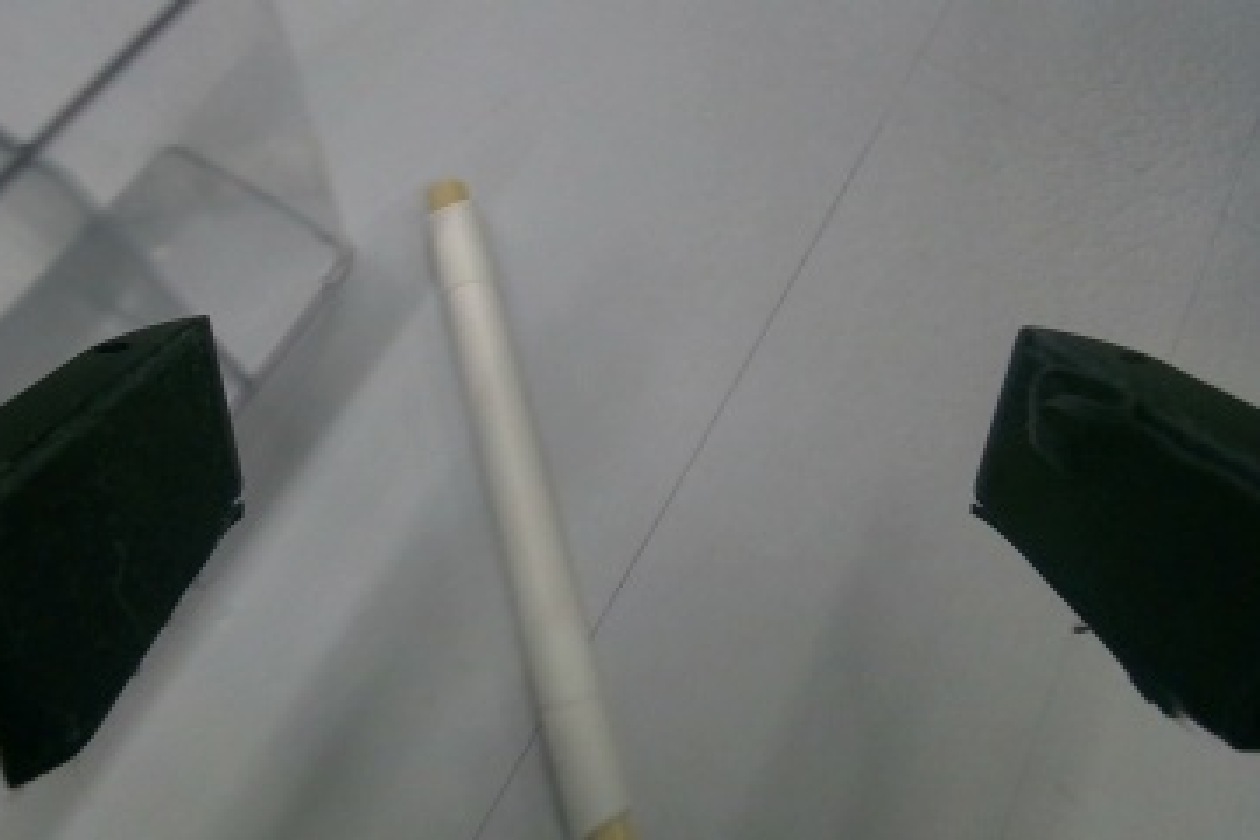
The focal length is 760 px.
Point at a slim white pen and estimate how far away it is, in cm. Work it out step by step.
Location: (516, 488)
Edge pixels: (493, 520), (555, 506)
Apparent size = sqrt((555 - 493)^2 + (520 - 506)^2) = 64 px
Physical size: about 1.4 cm
Depth = focal length * physical size / apparent size = 760 * 1.4 / 64 = 16.6 cm
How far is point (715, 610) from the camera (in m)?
0.163
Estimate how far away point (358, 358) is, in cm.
17.5
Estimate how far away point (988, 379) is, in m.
0.185
